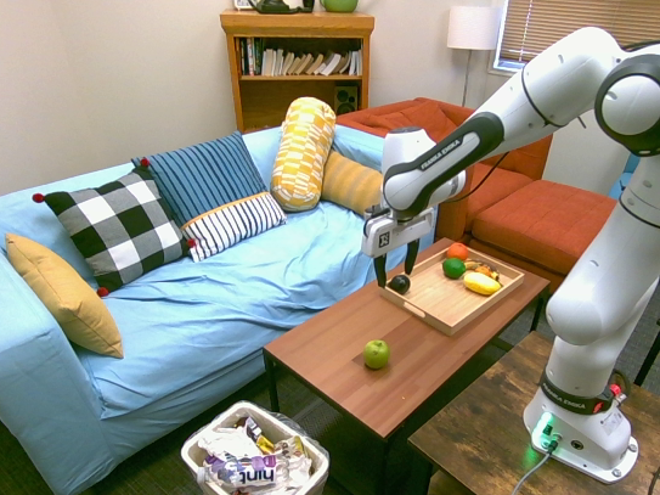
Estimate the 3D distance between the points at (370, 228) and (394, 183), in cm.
15.7
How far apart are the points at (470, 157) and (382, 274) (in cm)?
38.5
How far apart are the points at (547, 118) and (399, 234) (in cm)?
40.7
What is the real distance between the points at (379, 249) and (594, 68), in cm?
51.2
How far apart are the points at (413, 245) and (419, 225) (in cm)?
5.0
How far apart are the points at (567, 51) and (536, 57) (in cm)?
5.4
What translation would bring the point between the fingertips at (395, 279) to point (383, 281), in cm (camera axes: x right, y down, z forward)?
-3.1, 0.7, -4.1
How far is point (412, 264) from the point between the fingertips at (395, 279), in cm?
5.4
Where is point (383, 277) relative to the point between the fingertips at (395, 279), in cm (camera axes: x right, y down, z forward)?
-3.1, -0.1, -4.9
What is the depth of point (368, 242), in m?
1.01
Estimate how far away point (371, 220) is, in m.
1.00
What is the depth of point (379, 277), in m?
1.11
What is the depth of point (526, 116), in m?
0.73
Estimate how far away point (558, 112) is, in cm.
71.0
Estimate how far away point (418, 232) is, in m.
1.10
